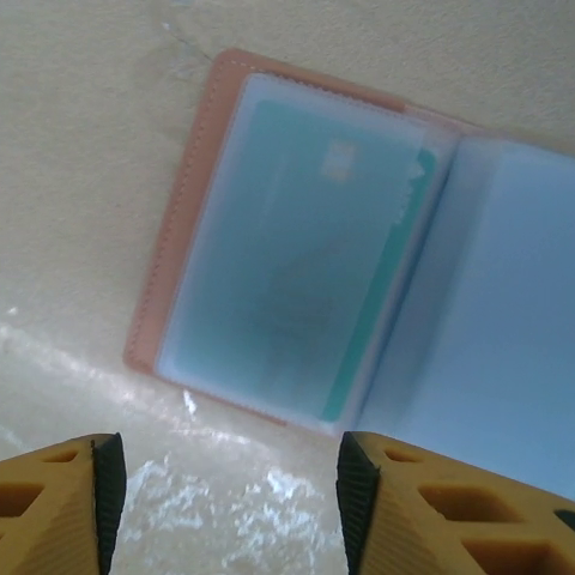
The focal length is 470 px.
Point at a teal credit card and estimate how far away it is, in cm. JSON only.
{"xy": [320, 192], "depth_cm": 13.9}
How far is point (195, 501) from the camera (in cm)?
16.3
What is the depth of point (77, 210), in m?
0.156
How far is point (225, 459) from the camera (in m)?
0.160
